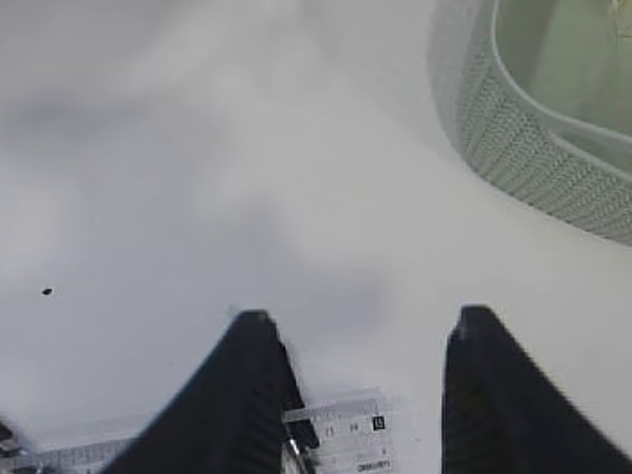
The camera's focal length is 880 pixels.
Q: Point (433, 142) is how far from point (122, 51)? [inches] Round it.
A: About 6 inches
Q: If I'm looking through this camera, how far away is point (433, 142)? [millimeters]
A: About 419 millimeters
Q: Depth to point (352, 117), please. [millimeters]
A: About 417 millimeters
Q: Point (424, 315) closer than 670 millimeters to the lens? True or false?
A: True
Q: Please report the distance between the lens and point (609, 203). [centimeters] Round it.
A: About 37 centimeters
